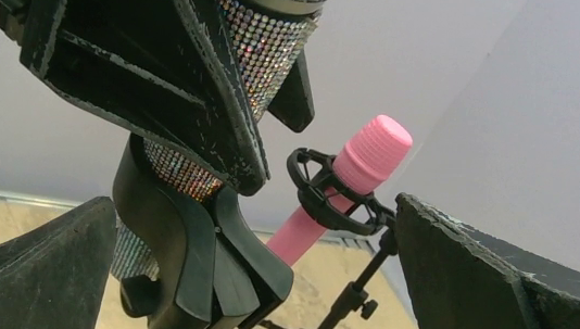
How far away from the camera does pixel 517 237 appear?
0.688 m

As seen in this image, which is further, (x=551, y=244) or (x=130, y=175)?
(x=551, y=244)

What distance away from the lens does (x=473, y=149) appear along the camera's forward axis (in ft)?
2.535

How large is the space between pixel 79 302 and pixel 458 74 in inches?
30.30

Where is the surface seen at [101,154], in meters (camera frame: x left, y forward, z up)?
(0.268, 0.650, 0.014)

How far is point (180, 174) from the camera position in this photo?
0.577 feet

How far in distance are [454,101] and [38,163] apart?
662 millimetres

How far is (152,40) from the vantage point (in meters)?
0.137

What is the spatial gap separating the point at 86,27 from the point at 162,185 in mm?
66

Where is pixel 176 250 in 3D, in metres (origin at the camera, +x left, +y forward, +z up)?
(0.043, 0.176, -0.032)

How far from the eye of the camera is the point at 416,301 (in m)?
0.130

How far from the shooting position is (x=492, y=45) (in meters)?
0.771

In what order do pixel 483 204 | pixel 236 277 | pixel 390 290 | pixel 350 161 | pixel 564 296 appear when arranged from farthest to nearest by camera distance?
pixel 390 290, pixel 483 204, pixel 350 161, pixel 236 277, pixel 564 296

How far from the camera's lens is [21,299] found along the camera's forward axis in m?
0.084

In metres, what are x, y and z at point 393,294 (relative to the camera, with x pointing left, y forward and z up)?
(-0.170, 0.803, -0.216)

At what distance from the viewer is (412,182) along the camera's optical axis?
2.838 ft

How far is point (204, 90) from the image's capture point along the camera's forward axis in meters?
0.140

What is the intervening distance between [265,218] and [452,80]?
38.8cm

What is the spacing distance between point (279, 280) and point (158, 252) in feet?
0.167

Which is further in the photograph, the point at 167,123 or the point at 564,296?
the point at 167,123

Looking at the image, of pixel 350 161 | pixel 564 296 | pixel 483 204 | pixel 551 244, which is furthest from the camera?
pixel 483 204

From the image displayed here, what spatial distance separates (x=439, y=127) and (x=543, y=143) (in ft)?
0.614

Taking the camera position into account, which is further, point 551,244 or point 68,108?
point 551,244
